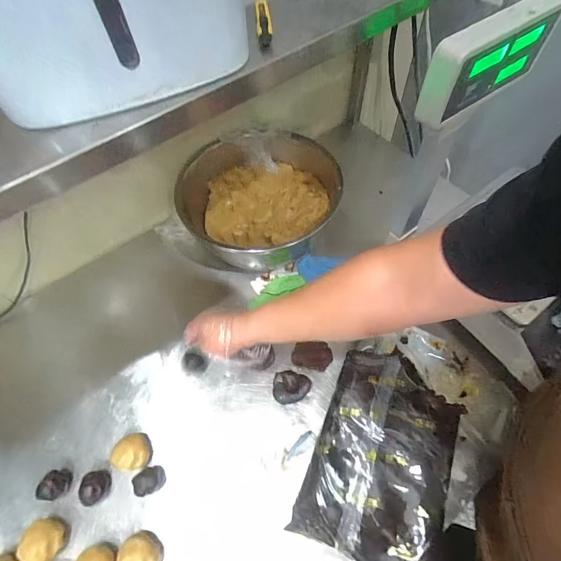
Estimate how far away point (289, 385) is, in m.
0.597
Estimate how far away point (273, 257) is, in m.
0.692
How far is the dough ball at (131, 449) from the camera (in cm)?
55.7
